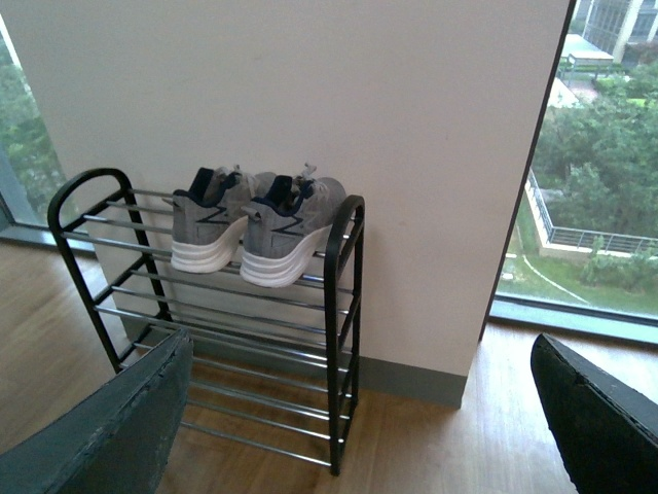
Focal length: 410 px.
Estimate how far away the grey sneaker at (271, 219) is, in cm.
53.0
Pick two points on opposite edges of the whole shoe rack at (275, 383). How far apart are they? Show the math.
Physical size ≈ 53.7 cm
Opposite edges: (85, 306), (359, 336)
Size in pixels = √((359 - 85)² + (336 - 306)²) = 276 px
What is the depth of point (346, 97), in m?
0.597
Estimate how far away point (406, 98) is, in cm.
57.9
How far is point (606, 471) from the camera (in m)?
0.076
